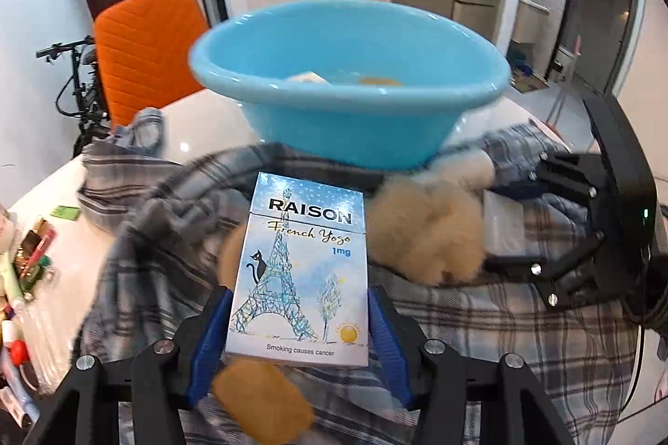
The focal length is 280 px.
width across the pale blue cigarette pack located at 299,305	5.5 cm
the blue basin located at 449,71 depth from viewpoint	26.4 cm
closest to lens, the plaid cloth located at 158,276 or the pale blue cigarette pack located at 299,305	the pale blue cigarette pack
